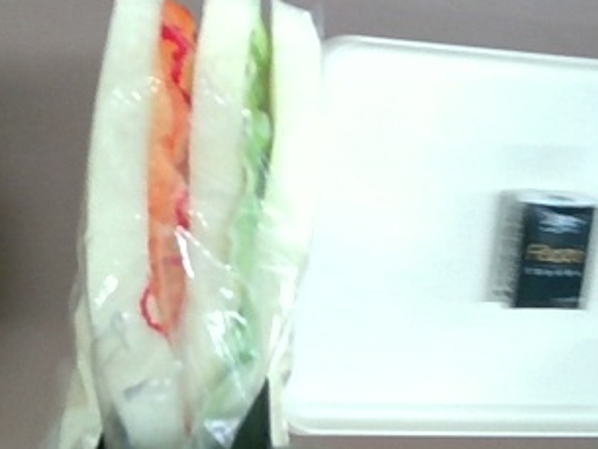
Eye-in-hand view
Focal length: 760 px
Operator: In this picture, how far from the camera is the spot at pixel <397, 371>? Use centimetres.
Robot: 53.0
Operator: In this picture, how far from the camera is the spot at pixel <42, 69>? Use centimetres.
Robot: 43.8
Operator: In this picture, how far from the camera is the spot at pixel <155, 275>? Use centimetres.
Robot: 13.7
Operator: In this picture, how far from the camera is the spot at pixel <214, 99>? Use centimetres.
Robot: 14.7
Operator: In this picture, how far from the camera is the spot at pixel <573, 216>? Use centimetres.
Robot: 48.8
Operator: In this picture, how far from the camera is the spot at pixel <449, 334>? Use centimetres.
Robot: 52.7
